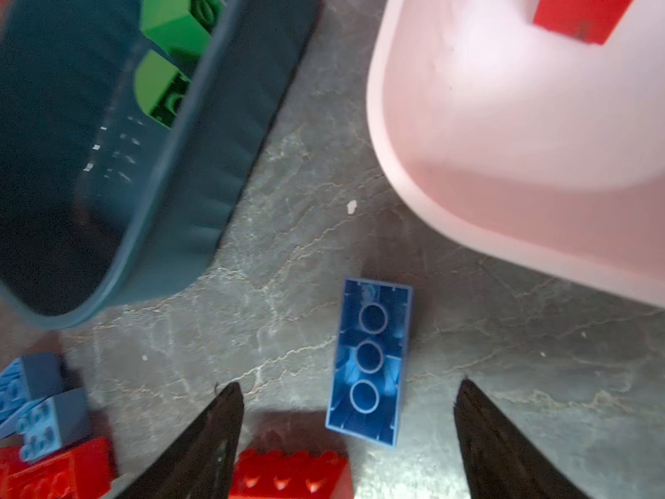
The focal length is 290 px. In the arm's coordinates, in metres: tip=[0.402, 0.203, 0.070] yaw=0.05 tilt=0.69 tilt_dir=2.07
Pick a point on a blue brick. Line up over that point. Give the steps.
Blue brick: pixel (53, 425)
Spot straight below the gripper: (370, 369)
Error right in the image ≈ -0.214 m
Error up in the image ≈ -0.049 m
Image right, in the arm's axes = (cos(yaw), sin(yaw)) = (cos(0.05), sin(0.05)) = (0.999, 0.050)
Image up, in the arm's axes = (-sin(yaw), cos(yaw)) = (-0.050, 0.999)
Move = error right * image right + error up * image up = -0.214 * (0.999, 0.050) + (-0.049) * (-0.050, 0.999) = (-0.211, -0.060) m
New position = tip + move = (0.402, 0.203) + (-0.211, -0.060) = (0.191, 0.143) m
Distance to move = sqrt((-0.211)^2 + (-0.060)^2) = 0.219 m
Lined up to begin with (within 0.02 m)? 0.219 >= 0.02, so no
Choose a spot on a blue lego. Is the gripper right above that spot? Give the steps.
Blue lego: pixel (377, 304)
Spot straight below the gripper: (370, 369)
Error right in the image ≈ 0.004 m
Error up in the image ≈ 0.028 m
Image right, in the arm's axes = (cos(yaw), sin(yaw)) = (cos(0.05), sin(0.05)) = (0.999, 0.050)
Image up, in the arm's axes = (-sin(yaw), cos(yaw)) = (-0.050, 0.999)
Move = error right * image right + error up * image up = 0.004 * (0.999, 0.050) + 0.028 * (-0.050, 0.999) = (0.003, 0.028) m
New position = tip + move = (0.402, 0.203) + (0.003, 0.028) = (0.405, 0.231) m
Distance to move = sqrt(0.003^2 + 0.028^2) = 0.028 m
Lined up (within 0.02 m)? 0.028 >= 0.02, so no
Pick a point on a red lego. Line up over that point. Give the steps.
Red lego: pixel (270, 475)
Spot straight below the gripper: (370, 369)
Error right in the image ≈ -0.049 m
Error up in the image ≈ -0.049 m
Image right, in the arm's axes = (cos(yaw), sin(yaw)) = (cos(0.05), sin(0.05)) = (0.999, 0.050)
Image up, in the arm's axes = (-sin(yaw), cos(yaw)) = (-0.050, 0.999)
Move = error right * image right + error up * image up = -0.049 * (0.999, 0.050) + (-0.049) * (-0.050, 0.999) = (-0.047, -0.051) m
New position = tip + move = (0.402, 0.203) + (-0.047, -0.051) = (0.355, 0.152) m
Distance to move = sqrt((-0.047)^2 + (-0.051)^2) = 0.069 m
Lined up to begin with (within 0.02 m)? 0.069 >= 0.02, so no
